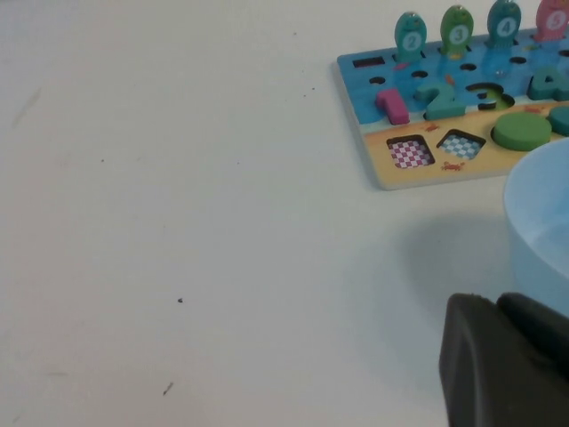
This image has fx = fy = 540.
(1) Work out how far the light blue bowl at (542,222) is from the camera's viewpoint. [centimeters]
Solution: Approx. 29.2 cm
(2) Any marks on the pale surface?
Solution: Yes, it has a few small dark spots and faint scuffs.
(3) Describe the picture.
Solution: A colourful puzzle board and a light blue bowl sit on a pale, marked surface, with part of a dark gripper at the bottom right.
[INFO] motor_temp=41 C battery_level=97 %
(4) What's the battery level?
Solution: 97 %
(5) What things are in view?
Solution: A puzzle board with colourful pieces, a light blue bowl, a pale surface and part of a dark gripper.
